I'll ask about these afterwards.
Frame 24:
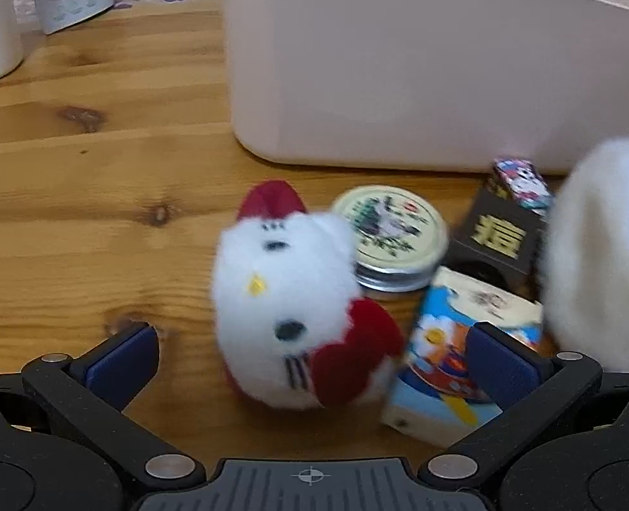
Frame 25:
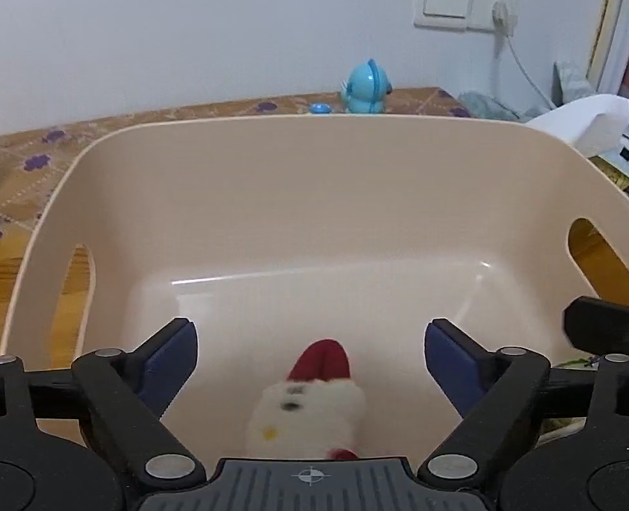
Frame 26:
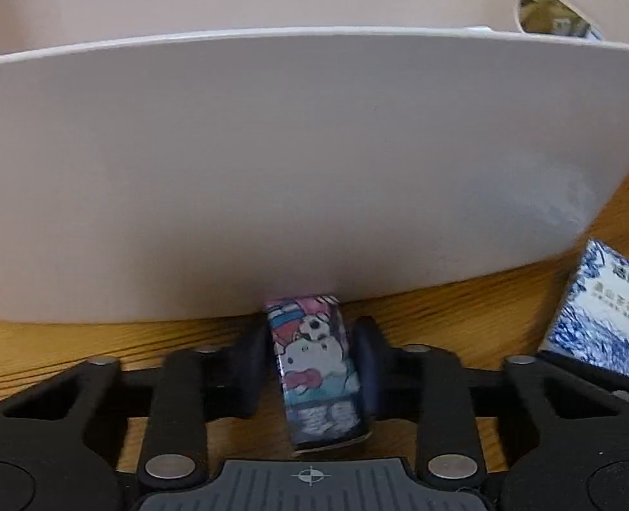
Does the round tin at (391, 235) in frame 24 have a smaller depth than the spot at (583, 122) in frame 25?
yes
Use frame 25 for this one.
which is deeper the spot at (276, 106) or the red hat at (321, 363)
the spot at (276, 106)
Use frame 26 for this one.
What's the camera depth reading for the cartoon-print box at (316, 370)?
5.4 inches
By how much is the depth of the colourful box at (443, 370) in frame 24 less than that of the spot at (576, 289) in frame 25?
4.6 inches
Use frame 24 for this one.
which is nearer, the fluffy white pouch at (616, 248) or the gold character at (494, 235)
the fluffy white pouch
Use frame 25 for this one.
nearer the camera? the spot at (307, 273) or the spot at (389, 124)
the spot at (389, 124)
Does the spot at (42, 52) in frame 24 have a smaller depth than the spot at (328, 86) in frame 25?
yes
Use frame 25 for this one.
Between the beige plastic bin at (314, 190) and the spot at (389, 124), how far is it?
2.5 inches
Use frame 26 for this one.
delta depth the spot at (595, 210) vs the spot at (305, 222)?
1.5 inches
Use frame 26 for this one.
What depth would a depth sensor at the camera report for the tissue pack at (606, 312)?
6.4 inches
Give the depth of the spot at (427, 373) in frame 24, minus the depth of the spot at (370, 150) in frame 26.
1.9 inches
